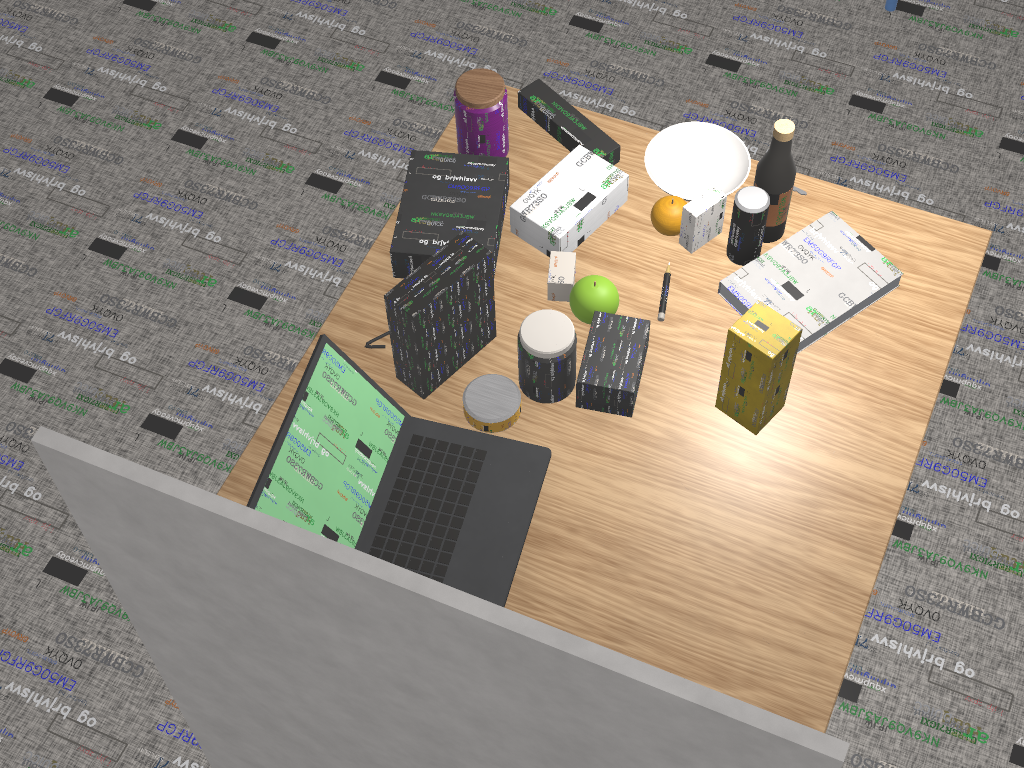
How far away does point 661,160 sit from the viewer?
2421 millimetres

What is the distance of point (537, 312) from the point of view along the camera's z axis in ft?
6.916

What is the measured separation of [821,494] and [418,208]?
2.478 ft

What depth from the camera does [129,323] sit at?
10.641 feet

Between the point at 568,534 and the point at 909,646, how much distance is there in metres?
1.028

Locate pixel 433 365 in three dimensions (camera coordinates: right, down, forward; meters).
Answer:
(-0.114, -0.027, 2.143)

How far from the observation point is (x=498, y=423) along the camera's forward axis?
2.127 m

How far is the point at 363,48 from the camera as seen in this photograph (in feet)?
12.158

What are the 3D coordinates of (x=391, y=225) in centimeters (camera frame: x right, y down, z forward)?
(-19.3, -25.4, 237.2)

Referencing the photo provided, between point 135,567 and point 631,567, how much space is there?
659mm

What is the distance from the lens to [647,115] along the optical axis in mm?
3558

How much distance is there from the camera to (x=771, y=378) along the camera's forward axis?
2027mm

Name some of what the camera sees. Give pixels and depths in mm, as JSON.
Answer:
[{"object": "can", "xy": [492, 403], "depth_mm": 2137}, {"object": "bowl", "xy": [697, 159], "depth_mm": 2432}]

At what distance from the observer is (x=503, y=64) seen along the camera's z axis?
366.4 cm

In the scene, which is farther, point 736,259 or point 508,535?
point 736,259

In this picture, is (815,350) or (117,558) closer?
(117,558)

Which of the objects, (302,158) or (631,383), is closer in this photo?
(631,383)

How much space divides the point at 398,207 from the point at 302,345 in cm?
87.5
